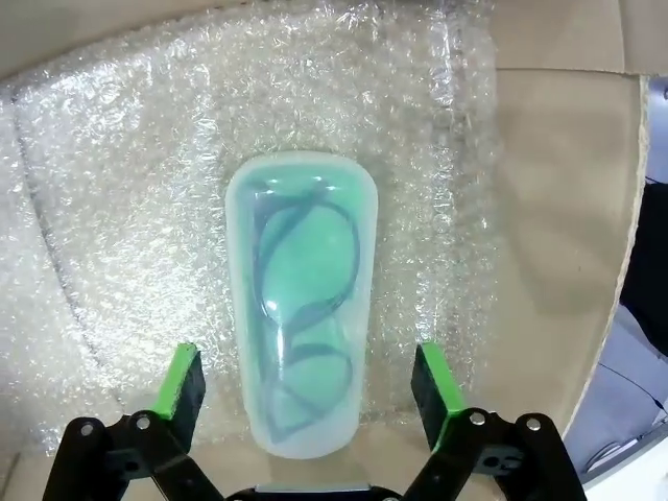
- the surface at (602,271) camera distance: 0.107 m
- the surface at (529,159) depth from viewpoint: 0.131 m
- Euclidean distance the surface at (519,341) to the surface at (529,159): 0.082 m
- the surface at (182,48) depth: 0.131 m
- spatial distance the surface at (602,271) to the surface at (409,444): 0.157 m
